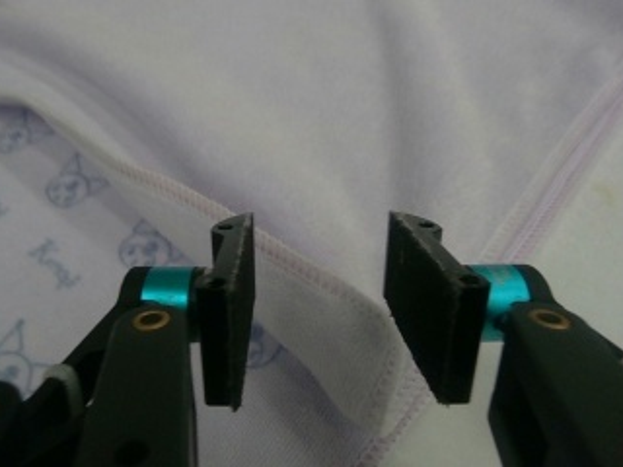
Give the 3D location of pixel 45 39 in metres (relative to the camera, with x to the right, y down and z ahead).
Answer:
(-0.138, -0.100, 0.207)

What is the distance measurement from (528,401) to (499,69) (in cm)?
18.8

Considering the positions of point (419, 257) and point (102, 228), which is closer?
point (419, 257)

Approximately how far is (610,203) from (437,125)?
70 millimetres

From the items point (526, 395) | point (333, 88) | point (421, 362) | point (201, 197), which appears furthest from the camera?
point (333, 88)

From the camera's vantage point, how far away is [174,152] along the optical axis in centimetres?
17.0

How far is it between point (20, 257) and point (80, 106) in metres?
0.079

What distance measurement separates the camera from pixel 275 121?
0.602 feet

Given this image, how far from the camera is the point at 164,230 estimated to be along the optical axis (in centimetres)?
15.1

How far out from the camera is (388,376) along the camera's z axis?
98 millimetres

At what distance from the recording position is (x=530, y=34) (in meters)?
0.226

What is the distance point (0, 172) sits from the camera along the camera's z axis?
0.180m

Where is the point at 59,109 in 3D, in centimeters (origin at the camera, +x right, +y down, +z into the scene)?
(-11.7, -5.7, 18.6)

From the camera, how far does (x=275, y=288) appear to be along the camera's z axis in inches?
4.57

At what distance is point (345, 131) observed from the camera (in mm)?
184

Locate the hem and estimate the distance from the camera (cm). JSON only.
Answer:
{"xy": [324, 292], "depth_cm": 10.9}

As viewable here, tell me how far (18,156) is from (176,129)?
0.261 feet

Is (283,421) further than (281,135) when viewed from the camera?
No
